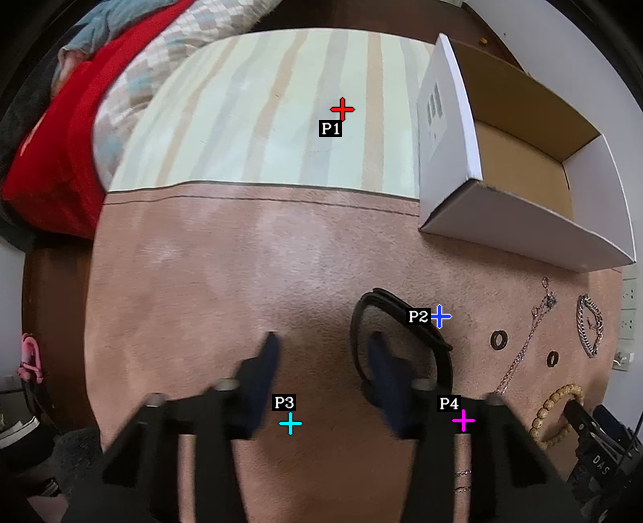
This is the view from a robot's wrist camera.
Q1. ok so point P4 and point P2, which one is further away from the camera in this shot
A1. point P2

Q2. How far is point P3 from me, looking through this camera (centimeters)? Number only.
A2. 12.8

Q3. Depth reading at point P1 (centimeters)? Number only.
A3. 15.2

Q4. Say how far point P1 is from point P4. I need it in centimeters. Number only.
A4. 19.4

